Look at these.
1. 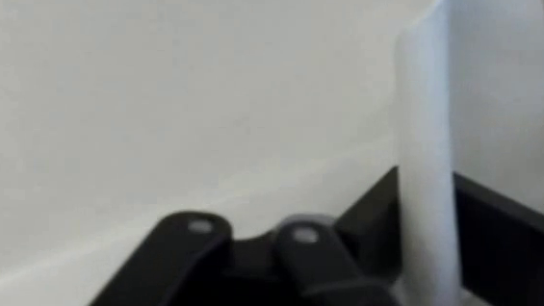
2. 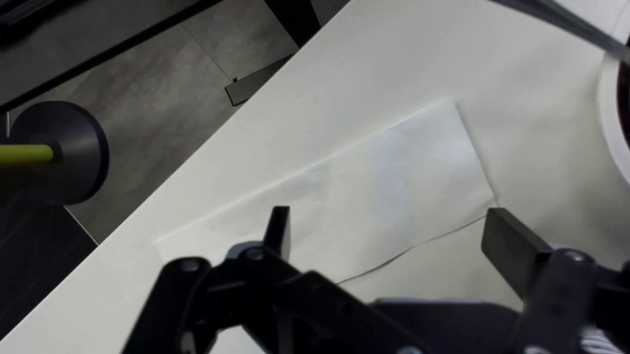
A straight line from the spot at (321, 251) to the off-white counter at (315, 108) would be 9.9 cm long.
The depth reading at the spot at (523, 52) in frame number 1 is 18.2 cm.
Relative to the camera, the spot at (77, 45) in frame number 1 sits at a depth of 19.0 cm.
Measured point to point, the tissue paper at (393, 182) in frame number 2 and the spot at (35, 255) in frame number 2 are 153.3 cm apart.
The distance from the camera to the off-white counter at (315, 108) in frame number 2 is 24.5 cm.
